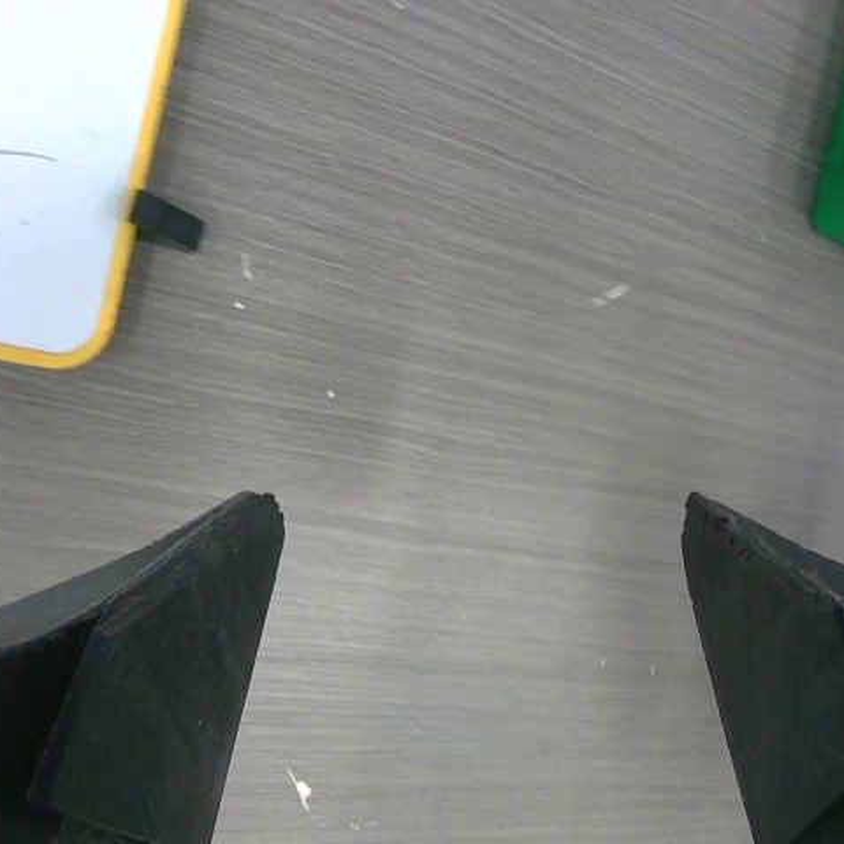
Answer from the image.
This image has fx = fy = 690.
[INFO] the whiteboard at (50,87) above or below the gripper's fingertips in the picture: Above
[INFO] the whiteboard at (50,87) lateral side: Left
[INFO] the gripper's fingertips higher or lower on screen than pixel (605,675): Higher
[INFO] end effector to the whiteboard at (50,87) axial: 0.165 m
